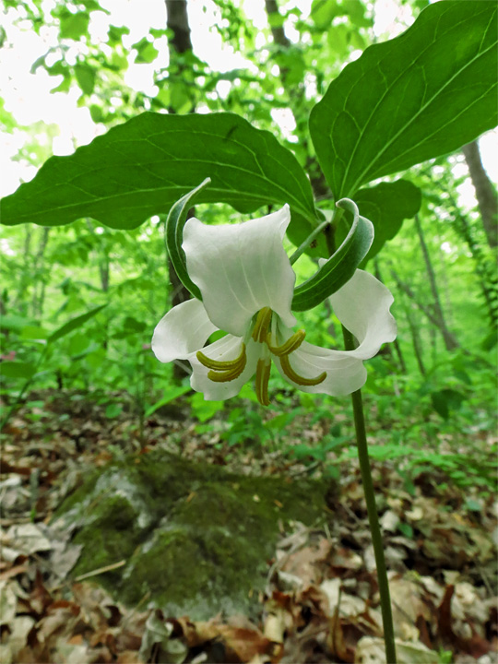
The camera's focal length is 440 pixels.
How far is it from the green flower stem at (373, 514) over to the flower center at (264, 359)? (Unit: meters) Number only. 0.075
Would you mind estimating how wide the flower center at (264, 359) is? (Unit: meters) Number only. 0.042
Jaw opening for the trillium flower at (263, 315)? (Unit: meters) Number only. 0.063
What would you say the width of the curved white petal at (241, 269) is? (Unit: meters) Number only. 0.026
